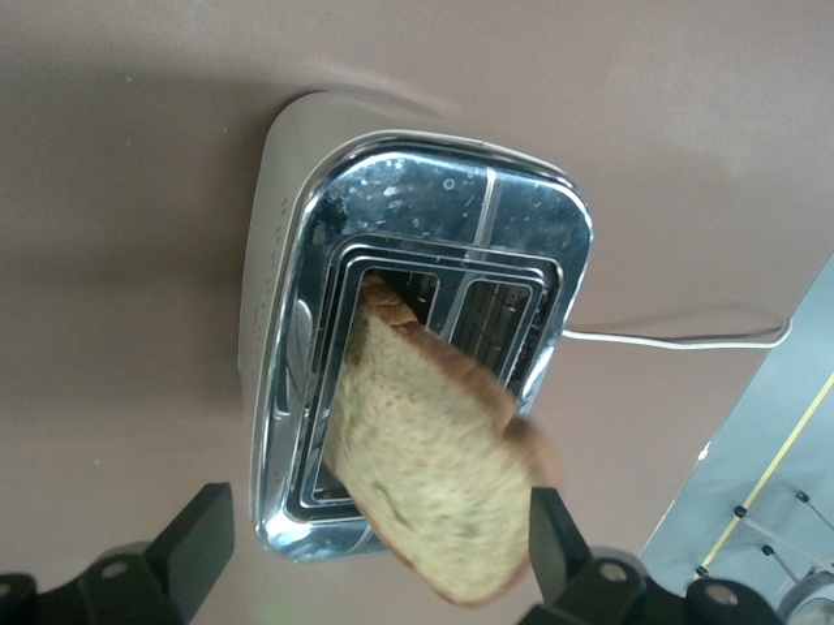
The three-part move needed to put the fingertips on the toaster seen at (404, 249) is 0.00 meters to the right, 0.08 meters up and 0.06 meters forward.
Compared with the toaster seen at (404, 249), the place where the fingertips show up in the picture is lower.
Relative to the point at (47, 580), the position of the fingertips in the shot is higher.
